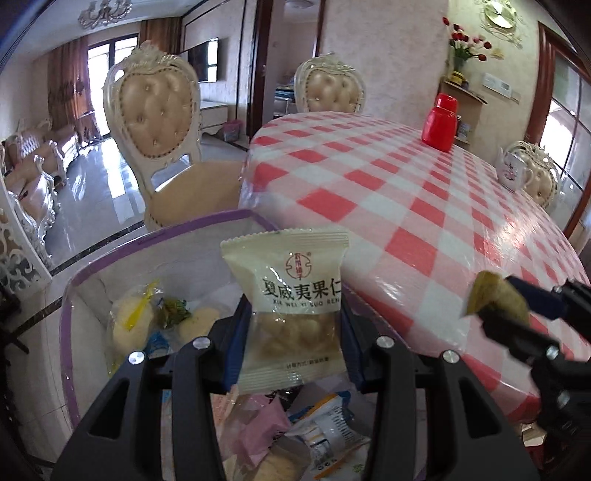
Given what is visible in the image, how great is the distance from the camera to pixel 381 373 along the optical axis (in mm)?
66

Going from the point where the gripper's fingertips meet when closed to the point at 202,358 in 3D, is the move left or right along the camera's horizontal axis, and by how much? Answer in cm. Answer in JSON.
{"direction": "left", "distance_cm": 3.3}

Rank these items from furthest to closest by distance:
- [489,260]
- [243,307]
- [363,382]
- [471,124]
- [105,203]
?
[105,203] > [471,124] > [489,260] > [243,307] > [363,382]

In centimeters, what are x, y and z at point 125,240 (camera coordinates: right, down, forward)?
(-116.3, -1.9, 124.8)

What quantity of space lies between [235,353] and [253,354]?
0.025 m

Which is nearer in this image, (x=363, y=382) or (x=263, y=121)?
(x=363, y=382)

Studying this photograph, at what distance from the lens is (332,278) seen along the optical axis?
0.363 feet

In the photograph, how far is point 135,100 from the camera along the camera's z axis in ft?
1.841

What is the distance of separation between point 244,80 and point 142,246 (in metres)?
2.869

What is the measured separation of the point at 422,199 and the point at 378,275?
0.212 m

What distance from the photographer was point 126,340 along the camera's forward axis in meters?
0.168

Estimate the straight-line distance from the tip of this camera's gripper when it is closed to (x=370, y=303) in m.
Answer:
0.081

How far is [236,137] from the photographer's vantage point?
2.714m

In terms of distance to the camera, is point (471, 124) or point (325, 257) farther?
point (471, 124)

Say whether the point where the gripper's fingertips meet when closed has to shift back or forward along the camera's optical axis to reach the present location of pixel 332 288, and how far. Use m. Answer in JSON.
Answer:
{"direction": "back", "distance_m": 0.021}

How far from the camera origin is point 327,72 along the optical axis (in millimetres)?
1145

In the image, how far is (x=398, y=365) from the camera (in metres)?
0.064

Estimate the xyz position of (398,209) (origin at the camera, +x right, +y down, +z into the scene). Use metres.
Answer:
(0.142, -0.047, 0.286)

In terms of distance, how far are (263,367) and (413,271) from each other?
16.6 cm

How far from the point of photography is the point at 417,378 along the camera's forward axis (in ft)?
0.208

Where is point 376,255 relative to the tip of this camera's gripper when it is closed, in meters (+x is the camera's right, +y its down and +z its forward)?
(0.080, -0.023, 0.081)

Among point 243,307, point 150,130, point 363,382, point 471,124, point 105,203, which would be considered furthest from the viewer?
point 105,203

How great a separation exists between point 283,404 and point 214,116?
125.85 inches

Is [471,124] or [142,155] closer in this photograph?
[142,155]

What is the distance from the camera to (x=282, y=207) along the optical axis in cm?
25.8

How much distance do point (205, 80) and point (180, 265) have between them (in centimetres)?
380.5

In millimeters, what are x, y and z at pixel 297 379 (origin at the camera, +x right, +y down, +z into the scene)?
(2, 71, 104)
